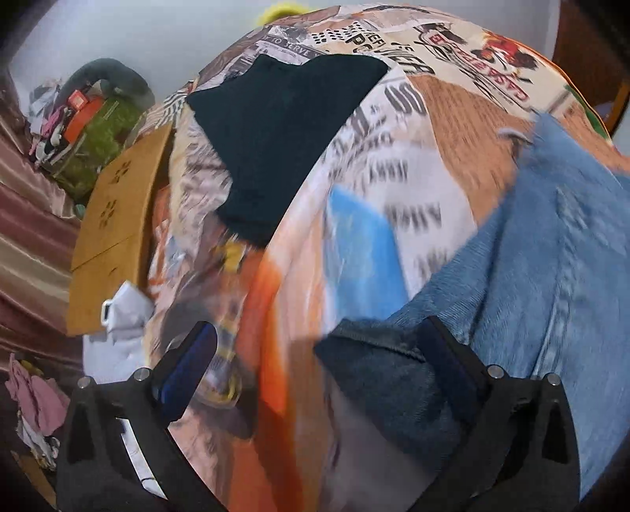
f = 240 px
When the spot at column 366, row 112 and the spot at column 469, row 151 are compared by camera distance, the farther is the spot at column 366, row 112.
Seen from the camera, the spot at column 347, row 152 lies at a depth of 0.19 m.
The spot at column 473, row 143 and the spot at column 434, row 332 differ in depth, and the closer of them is the spot at column 434, row 332.
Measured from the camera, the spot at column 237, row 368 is 0.19 m away.
